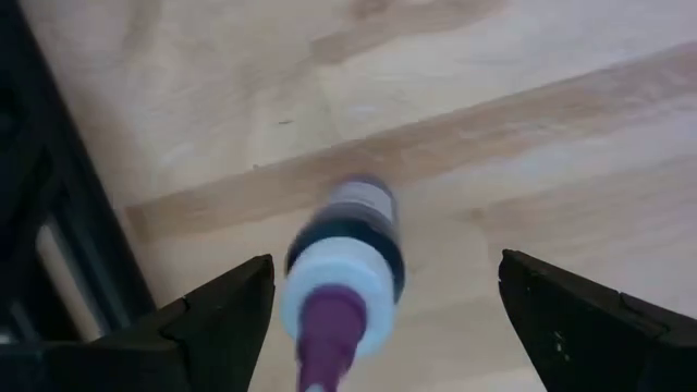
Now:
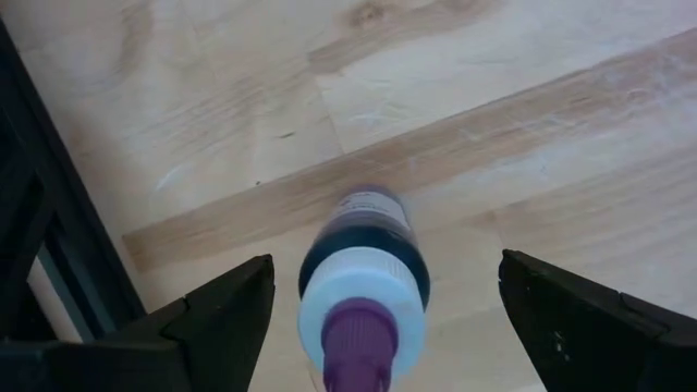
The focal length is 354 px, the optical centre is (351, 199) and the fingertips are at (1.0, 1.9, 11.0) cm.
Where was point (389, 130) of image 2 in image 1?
[385, 122]
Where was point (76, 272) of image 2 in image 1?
[82, 241]
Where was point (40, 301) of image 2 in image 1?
[48, 268]
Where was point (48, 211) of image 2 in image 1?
[56, 183]
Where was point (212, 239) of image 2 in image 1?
[211, 216]
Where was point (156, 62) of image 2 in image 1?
[164, 42]
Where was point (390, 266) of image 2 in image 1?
[367, 257]
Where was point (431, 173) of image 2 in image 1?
[423, 167]
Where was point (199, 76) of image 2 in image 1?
[206, 59]
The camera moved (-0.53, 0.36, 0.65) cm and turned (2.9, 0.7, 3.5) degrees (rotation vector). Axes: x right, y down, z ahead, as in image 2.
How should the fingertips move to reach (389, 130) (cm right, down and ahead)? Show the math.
Match in image 1: (385, 122)
Lens distortion: small
With the camera's turn undone = (385, 122) rotated by (-2.9, -0.7, -3.5) degrees = (376, 139)
Shift in x = 376 − 389 = -13 px
Pixels from centre = 376 − 351 = 25 px
Depth = (focal length × move right − pixels from centre × move ahead) / shift = (354 × (-0.53) − 25 × 0.65) / (-13) = (-187.62 − 16.25) / (-13) = -203.87 / (-13) = 15.7 cm
Right of the camera = (x − centre x) × depth / focal length = (389 − 351) × 15.7 / 354 = 1.7 cm
Down from the camera = (y − centre y) × depth / focal length = (130 − 199) × 15.7 / 354 = -3.1 cm
From the fingertips = (right, down, depth) − fingertips = (1.7, -3.1, 15.7) − (1.0, 1.9, 11.0) = (0.7, -5.0, 4.7) cm
Between the fingers? no
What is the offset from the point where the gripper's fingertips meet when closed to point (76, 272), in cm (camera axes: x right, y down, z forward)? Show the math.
Match in image 1: (82, 241)
Lens distortion: small
With the camera's turn undone = (82, 241) rotated by (-2.9, -0.7, -3.5) degrees = (76, 277)
Shift in y = 277 − 272 = 5 px, too small to triangulate
Depth ≈ 18.1 cm
Right of the camera ≈ -14.3 cm
Down from the camera ≈ 3.8 cm
From the fingertips = (right, down, depth) − fingertips = (-14.3, 3.8, 18.1) − (1.0, 1.9, 11.0) = (-15.3, 1.9, 7.1) cm
Between the fingers? no
